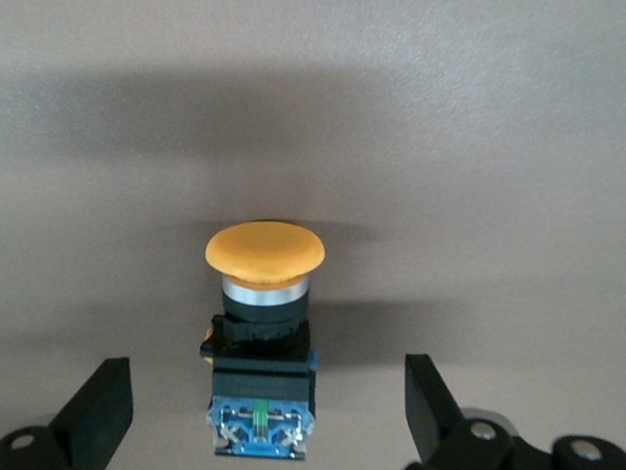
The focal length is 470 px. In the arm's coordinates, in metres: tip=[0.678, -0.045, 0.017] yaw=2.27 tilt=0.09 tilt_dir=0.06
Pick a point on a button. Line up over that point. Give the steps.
Button: pixel (262, 320)
Going straight down, the gripper lands at: (268, 364)
Error right in the image ≈ 0.000 m
Error up in the image ≈ 0.022 m
Image right, in the arm's axes = (cos(yaw), sin(yaw)) = (cos(2.27), sin(2.27)) = (-0.644, 0.765)
Image up, in the arm's axes = (-sin(yaw), cos(yaw)) = (-0.765, -0.644)
Move = error right × image right + error up × image up = 0.000 × (-0.644, 0.765) + 0.022 × (-0.765, -0.644) = (-0.017, -0.014) m
Target = tip + move = (0.678, -0.045) + (-0.017, -0.014) = (0.661, -0.059) m
Length of the move = √((-0.017)² + (-0.014)²) = 0.022 m
Lined up before moving (within 0.02 m)? 0.022 ≥ 0.02, so no
